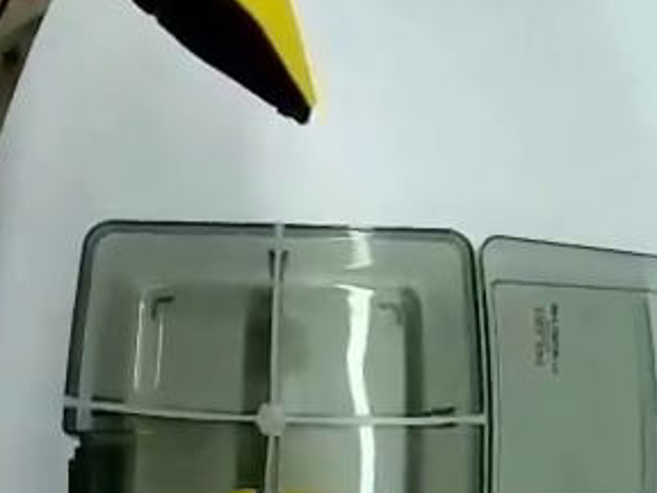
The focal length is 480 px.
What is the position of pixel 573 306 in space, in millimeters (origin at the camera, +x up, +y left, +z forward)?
(-21, -95, 167)

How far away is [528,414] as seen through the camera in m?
0.152

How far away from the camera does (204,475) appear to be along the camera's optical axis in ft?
0.494

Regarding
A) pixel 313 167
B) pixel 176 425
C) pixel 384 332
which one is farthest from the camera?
pixel 313 167

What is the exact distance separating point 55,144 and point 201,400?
0.443ft

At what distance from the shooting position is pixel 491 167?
0.211 meters

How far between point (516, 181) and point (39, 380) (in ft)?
0.722

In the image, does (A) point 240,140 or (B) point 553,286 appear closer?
(B) point 553,286

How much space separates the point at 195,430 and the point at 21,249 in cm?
10.6

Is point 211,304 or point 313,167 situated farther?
point 313,167

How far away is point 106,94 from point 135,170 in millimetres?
49

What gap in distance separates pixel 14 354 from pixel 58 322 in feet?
0.077

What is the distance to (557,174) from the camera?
8.49 inches

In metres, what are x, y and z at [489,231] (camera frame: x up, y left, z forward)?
(0.007, -0.069, 0.199)

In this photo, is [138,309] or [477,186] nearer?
[138,309]

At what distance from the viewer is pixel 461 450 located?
5.36 inches

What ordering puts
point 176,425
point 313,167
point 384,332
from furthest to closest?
point 313,167, point 384,332, point 176,425

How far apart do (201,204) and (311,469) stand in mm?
111

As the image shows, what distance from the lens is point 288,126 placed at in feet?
0.679

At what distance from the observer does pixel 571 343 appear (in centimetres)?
16.3

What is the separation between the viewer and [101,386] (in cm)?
13.8

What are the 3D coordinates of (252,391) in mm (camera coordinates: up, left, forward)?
(-51, 26, 164)

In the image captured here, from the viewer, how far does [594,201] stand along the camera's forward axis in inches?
8.39
